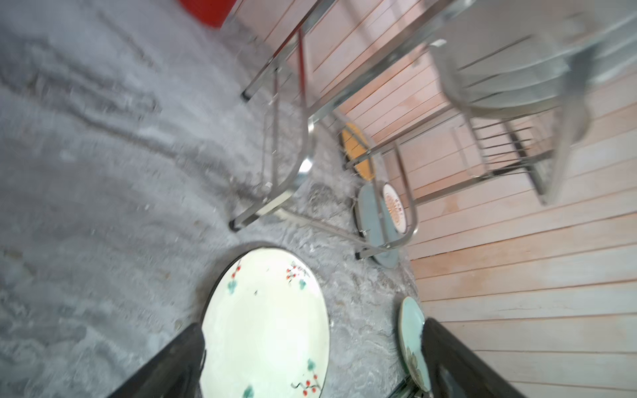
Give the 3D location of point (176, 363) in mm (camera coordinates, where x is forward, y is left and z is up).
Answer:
(73, 44, -48)

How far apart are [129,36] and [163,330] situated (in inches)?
12.65

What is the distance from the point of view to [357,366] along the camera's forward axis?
0.400 m

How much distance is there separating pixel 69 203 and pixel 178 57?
0.768 feet

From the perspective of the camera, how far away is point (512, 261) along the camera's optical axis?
66.6cm

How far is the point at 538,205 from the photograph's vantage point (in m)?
0.651

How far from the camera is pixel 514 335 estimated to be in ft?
2.089

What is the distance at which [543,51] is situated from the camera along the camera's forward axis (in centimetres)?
14.6

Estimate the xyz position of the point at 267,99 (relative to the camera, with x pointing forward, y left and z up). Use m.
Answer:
(0.445, 0.089, 0.196)

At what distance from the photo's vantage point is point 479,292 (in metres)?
0.701

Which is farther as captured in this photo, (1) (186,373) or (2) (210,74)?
(2) (210,74)

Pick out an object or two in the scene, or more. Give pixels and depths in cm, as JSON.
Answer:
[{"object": "grey-blue plate", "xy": [370, 213], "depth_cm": 59.7}]

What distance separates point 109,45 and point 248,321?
0.336 m

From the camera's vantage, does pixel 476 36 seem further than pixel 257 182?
No

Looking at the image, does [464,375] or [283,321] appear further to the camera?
[283,321]

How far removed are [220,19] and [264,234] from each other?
1.156ft

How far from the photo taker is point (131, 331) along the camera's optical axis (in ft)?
0.632

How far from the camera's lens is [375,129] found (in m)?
0.889
